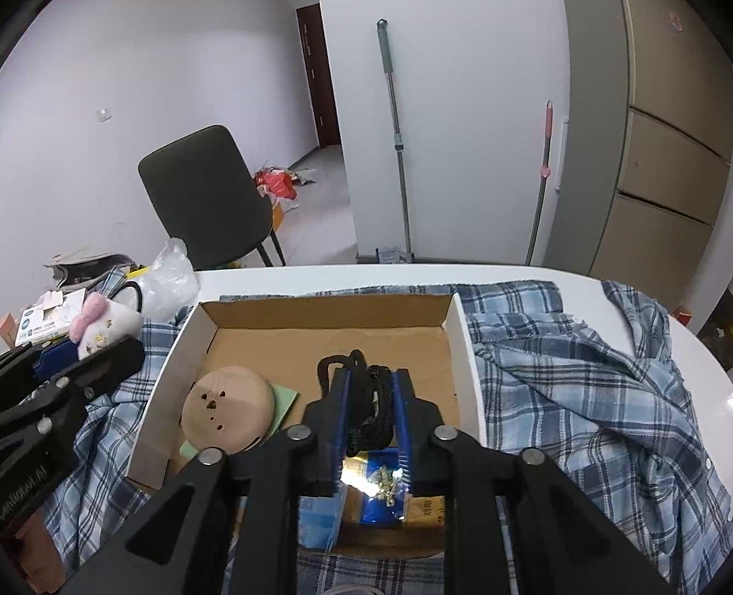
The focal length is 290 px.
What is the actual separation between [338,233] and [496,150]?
118.2 cm

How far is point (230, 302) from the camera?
0.250 metres

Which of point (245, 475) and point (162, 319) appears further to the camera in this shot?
point (162, 319)

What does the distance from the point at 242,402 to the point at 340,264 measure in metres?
1.498

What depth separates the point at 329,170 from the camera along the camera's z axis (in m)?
2.908

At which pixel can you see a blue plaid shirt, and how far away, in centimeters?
(580, 379), 17.4 centimeters

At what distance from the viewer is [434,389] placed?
0.209 m

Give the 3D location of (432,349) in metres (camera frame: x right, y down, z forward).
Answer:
(0.055, 0.043, 0.235)

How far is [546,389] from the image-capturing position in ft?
0.622

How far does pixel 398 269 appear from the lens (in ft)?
1.091

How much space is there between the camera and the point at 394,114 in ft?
3.195

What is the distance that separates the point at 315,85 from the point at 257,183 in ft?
6.828

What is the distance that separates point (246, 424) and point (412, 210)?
1227 millimetres

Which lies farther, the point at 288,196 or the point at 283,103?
the point at 283,103

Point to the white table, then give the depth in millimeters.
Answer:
(320,276), 341 millimeters

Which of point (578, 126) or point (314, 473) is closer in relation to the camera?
point (314, 473)

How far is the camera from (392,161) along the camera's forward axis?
1.136 metres

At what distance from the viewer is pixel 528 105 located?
2.666 feet

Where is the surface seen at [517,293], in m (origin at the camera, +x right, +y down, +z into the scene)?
(0.156, -0.005, 0.272)
